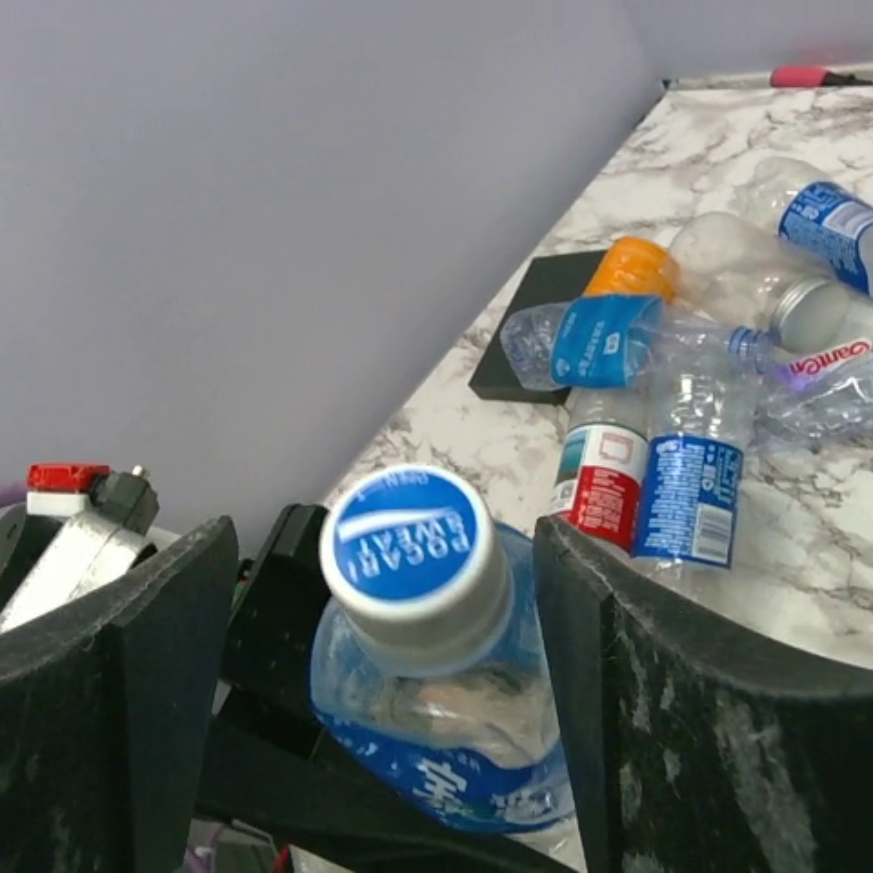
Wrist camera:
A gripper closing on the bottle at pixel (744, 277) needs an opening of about 0.07 m.
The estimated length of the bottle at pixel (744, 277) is 0.14 m.
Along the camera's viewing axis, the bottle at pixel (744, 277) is 0.52 m out.
